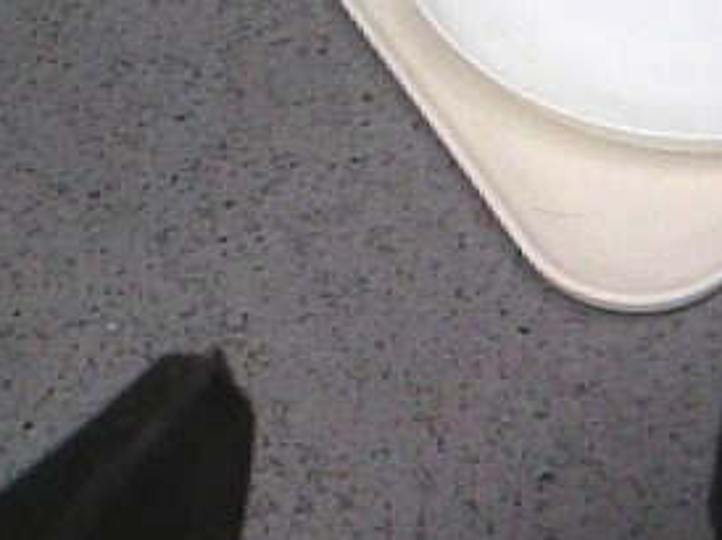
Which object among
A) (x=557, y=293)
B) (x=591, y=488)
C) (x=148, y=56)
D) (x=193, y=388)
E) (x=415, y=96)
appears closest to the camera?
(x=193, y=388)

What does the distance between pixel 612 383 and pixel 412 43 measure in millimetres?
116

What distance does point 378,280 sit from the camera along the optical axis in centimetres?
33.3

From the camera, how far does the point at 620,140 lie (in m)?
0.334

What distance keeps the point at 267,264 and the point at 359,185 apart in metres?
0.032

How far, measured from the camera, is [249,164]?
35.8cm

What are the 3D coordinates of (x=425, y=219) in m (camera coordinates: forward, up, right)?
(0.339, 0.013, 0.017)

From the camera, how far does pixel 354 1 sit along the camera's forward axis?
366mm

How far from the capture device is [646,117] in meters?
0.335

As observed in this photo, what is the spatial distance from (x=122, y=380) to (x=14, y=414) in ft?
0.089

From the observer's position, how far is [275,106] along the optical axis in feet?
1.201

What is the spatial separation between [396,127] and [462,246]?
0.043 m

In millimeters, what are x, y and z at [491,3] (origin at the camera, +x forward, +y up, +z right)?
(362, 76, 37)

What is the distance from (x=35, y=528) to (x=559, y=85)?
27.3 cm

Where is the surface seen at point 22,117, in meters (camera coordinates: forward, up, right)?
(0.381, 0.044, -0.097)

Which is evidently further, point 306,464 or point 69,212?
point 69,212

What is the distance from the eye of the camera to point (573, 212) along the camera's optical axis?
1.079 ft

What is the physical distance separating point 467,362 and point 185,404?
212 mm

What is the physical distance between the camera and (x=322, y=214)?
0.346 metres

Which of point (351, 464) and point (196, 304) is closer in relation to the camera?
point (351, 464)

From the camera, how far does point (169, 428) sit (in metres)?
0.106

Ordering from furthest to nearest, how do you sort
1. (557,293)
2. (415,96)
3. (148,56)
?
(148,56), (415,96), (557,293)

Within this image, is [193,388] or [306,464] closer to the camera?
[193,388]
